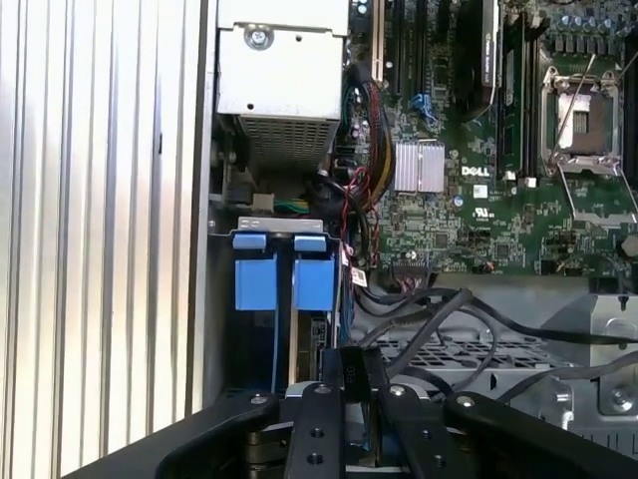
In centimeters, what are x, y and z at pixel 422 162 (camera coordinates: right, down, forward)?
(9.1, -7.2, 34.4)

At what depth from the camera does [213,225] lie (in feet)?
0.67

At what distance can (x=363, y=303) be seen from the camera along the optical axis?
355 mm

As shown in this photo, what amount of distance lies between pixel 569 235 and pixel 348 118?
22.9 cm

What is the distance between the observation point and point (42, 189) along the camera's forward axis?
33.8 centimetres

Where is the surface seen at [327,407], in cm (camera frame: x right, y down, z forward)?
(0.2, 4.2, 10.1)

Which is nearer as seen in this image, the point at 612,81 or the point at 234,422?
the point at 234,422

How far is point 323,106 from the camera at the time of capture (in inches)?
7.84

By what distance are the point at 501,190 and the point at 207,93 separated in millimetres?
278

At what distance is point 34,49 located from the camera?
34.3 cm

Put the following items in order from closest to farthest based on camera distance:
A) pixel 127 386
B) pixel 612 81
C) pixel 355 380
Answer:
pixel 355 380 < pixel 127 386 < pixel 612 81

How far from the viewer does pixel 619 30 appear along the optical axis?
1.201ft

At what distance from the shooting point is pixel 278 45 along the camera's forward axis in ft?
0.65

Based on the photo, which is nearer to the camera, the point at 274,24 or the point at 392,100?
the point at 274,24

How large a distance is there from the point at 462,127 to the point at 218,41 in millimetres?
239

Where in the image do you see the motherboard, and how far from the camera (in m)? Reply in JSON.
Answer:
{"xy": [468, 199], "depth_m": 0.355}

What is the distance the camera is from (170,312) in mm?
349

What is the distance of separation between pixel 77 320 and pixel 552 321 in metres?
0.40
